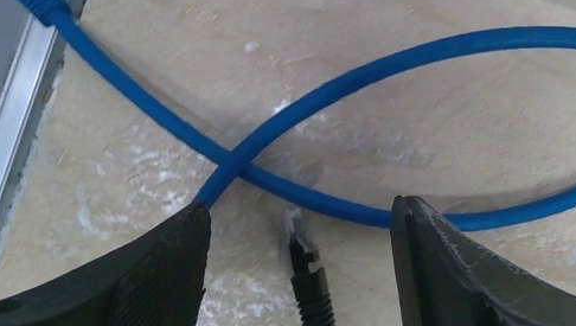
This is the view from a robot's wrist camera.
<question>Of the two, point [549, 318] and point [546, 196], which one is farther back? Answer in a sentence.</question>
<answer>Point [546, 196] is the farther one.</answer>
<question>How far off is point [240, 318] from whoever took this picture (m)? Tell me briefly.</question>
<answer>Estimated at 0.176 meters.</answer>
<question>Would you say point [282, 26] is behind point [429, 296], depth-wise, from the camera's view? Reply YES or NO.</question>
<answer>YES.</answer>
<question>What distance is point [569, 187] from the camera at (m)? Answer in a sentence.</question>
<answer>I'd estimate 0.163 meters.</answer>
<question>From the viewpoint of this shot, is point [217, 204] under 0.4 meters away? Reply YES or NO.</question>
<answer>YES.</answer>
<question>What is the Euclidean distance between point [549, 318] and point [282, 26] (m)? Answer in a sentence.</question>
<answer>That's roughly 0.125 meters.</answer>
<question>what's the real distance point [240, 318] to point [217, 204]
(Unit: m) Tell me briefly.</question>
<answer>roughly 0.039 meters</answer>
<question>Estimate the distance that separates point [546, 196] and point [429, 296]. (Unit: m) Tell me briefly.</question>
<answer>0.085 meters</answer>
